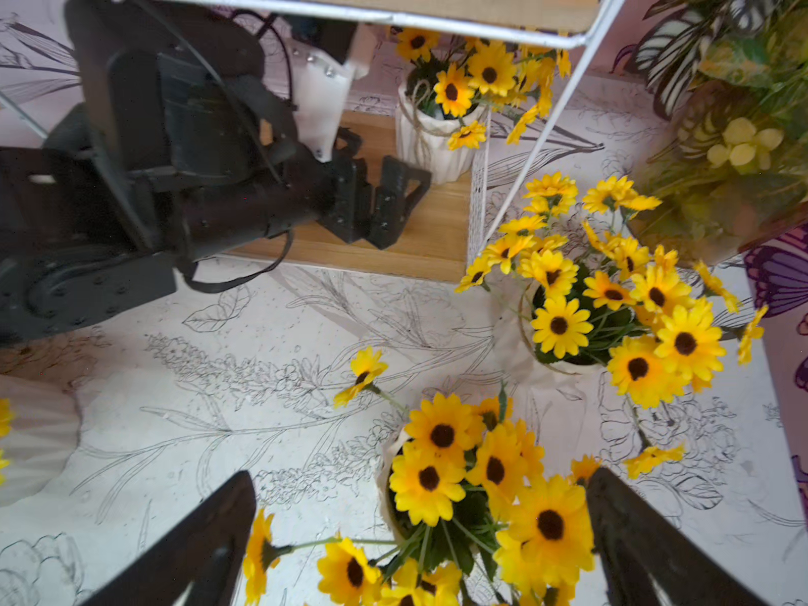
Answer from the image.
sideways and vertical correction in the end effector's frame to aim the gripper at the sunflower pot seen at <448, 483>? 1.3 cm right, 7.4 cm down
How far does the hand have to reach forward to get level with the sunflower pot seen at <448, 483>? 5.7 cm
